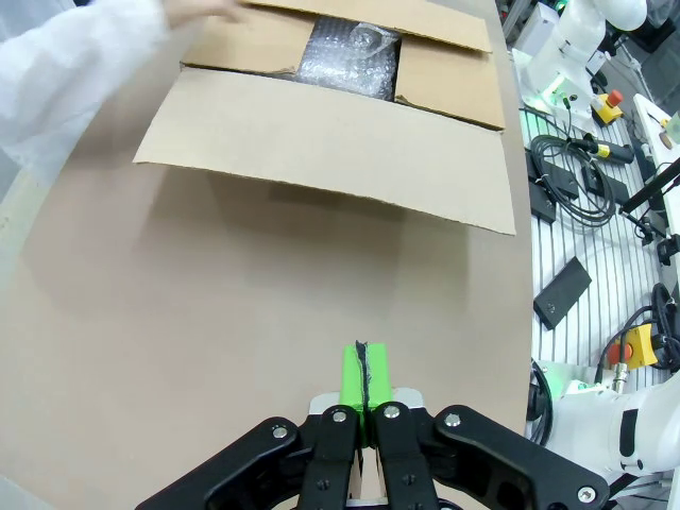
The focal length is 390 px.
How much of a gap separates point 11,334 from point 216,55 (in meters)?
0.37

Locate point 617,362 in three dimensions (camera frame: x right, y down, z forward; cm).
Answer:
(48.2, 17.9, 52.2)

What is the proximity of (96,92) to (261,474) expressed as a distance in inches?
14.00

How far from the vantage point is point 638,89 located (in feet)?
8.29

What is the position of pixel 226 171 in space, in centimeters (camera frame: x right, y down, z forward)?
(-8.6, -6.8, 28.6)

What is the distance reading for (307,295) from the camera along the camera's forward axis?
37.5 cm

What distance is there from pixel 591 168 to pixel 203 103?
0.81 meters

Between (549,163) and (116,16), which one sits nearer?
(116,16)

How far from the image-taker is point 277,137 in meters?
0.31

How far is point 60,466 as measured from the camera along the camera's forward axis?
264 millimetres

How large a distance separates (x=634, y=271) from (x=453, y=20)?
25.13 inches

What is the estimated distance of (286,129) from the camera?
1.047 ft

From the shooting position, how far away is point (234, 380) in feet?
1.09

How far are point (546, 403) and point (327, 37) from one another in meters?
0.58

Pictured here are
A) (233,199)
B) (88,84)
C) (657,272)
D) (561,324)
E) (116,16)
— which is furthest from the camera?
(657,272)

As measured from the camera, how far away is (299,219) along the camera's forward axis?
0.41 meters

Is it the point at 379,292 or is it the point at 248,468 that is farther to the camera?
the point at 379,292

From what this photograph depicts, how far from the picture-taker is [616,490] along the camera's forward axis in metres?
0.35

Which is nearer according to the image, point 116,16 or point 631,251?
point 116,16

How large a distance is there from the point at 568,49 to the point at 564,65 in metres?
0.05

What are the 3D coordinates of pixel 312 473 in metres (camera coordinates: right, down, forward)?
(-0.006, 0.052, 0.083)

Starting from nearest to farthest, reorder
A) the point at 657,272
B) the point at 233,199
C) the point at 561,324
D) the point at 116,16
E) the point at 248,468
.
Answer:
the point at 248,468 < the point at 116,16 < the point at 233,199 < the point at 561,324 < the point at 657,272

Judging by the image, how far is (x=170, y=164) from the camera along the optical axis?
0.919ft
